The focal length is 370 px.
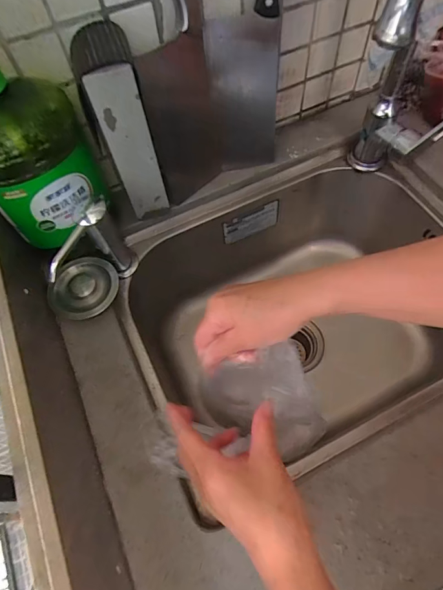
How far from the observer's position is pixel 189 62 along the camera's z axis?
1.328ft

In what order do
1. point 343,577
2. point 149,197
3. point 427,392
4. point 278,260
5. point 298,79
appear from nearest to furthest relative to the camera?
1. point 343,577
2. point 427,392
3. point 149,197
4. point 298,79
5. point 278,260

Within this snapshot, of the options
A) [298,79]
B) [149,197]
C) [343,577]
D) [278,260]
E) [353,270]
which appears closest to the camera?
[353,270]

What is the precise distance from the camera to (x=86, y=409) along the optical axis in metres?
0.389

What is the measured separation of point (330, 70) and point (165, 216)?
0.331 meters

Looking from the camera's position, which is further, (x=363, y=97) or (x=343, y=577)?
(x=363, y=97)

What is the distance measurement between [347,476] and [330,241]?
44.5 centimetres

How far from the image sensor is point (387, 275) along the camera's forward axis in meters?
0.274

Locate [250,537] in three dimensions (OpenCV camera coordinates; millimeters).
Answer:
(20, 165, 251)

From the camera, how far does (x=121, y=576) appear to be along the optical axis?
30.4 cm

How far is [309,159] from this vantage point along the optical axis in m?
0.565

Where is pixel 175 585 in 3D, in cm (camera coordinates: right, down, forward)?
(-4.0, 25.1, 31.8)

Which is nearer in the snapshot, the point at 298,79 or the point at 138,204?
the point at 138,204

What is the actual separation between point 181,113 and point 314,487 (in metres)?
0.439

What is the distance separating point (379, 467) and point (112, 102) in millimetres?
431

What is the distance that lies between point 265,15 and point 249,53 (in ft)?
0.143

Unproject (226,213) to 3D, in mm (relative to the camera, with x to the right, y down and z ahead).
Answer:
(8, -122, 554)

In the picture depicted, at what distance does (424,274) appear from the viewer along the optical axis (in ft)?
0.866

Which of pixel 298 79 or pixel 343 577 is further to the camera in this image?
pixel 298 79

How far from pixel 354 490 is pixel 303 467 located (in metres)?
0.053

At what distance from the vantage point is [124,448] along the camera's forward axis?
366mm

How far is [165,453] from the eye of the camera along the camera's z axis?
1.168ft

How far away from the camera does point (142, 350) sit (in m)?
0.451
